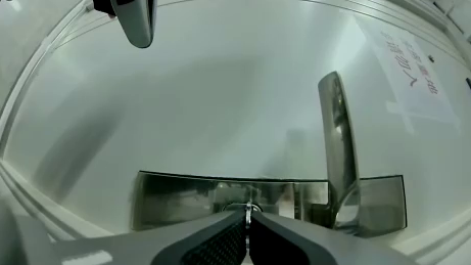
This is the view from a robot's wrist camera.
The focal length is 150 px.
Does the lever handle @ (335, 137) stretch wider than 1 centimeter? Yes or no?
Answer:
yes
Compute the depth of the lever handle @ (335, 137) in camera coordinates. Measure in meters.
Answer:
Around 0.112 meters.
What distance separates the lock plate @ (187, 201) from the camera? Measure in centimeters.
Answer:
It's roughly 14.8 centimeters from the lens.
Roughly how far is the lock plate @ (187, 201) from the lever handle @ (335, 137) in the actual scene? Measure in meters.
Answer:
Around 0.154 meters, point to point.
